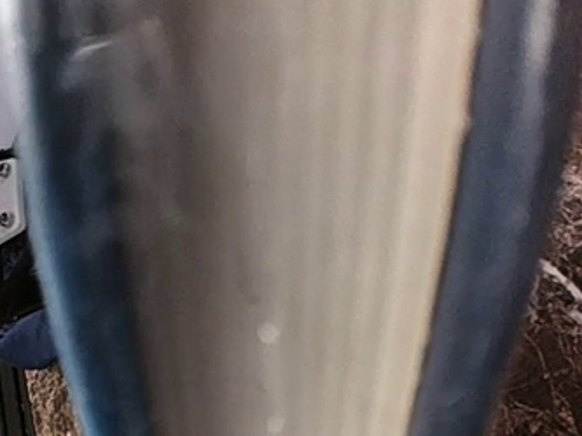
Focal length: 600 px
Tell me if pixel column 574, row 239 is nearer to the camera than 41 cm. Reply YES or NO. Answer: YES
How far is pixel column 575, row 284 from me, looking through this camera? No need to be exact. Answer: Measured from the camera, pixel column 575, row 284 is 21 cm away.
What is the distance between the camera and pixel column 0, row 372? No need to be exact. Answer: In camera coordinates, pixel column 0, row 372 has a depth of 50 cm.
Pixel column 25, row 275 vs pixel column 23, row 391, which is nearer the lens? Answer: When pixel column 25, row 275 and pixel column 23, row 391 are compared by distance to the camera, the closer is pixel column 25, row 275.
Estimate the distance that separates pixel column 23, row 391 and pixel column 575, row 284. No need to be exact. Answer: Measured point to point, pixel column 23, row 391 and pixel column 575, row 284 are 43 cm apart.
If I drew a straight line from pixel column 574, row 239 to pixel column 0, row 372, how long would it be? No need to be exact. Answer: The distance of pixel column 574, row 239 from pixel column 0, row 372 is about 49 cm.
